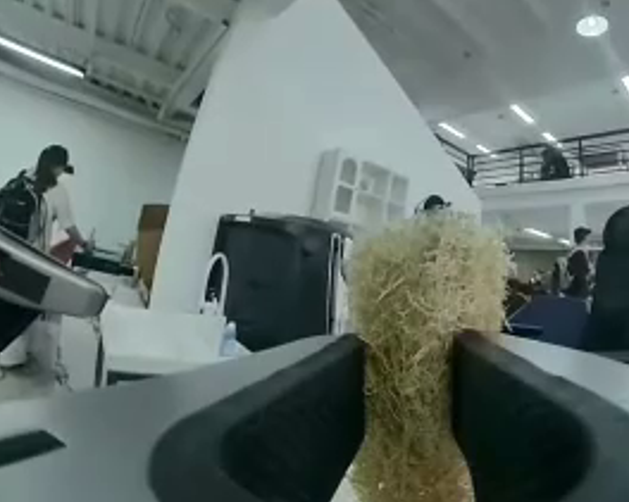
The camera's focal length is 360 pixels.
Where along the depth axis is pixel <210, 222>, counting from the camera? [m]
I'd say 2.16 metres.

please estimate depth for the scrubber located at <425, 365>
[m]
Roughly 0.10 metres from the viewpoint.

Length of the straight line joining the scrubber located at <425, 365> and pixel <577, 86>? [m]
My estimate is 6.37 metres.

